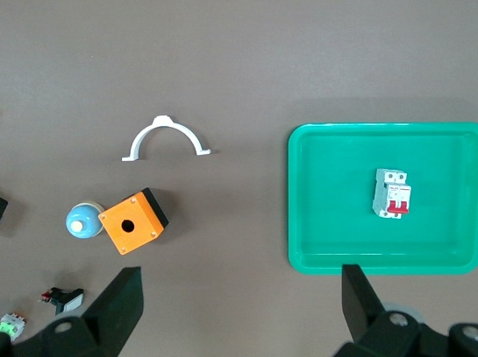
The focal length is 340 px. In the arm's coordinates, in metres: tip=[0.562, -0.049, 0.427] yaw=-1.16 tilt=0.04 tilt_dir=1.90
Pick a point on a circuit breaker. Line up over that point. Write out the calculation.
Circuit breaker: at (393, 193)
Spot straight below the gripper: (266, 154)
Offset right in the image ≈ 0.199 m
Offset up in the image ≈ -0.056 m
Image right, in the arm's axes = (cos(yaw), sin(yaw)) = (cos(-1.16), sin(-1.16)) = (0.399, -0.917)
Image up, in the arm's axes = (-sin(yaw), cos(yaw)) = (0.917, 0.399)
Move = offset right × image right + offset up × image up = 0.199 × (0.399, -0.917) + (-0.056) × (0.917, 0.399) = (0.028, -0.205) m
New position = tip + move = (0.562, -0.049) + (0.028, -0.205) = (0.590, -0.254) m
Length of the move = √(0.028² + (-0.205)²) = 0.207 m
Lined up already (within 0.02 m)? 0.207 ≥ 0.02, so no
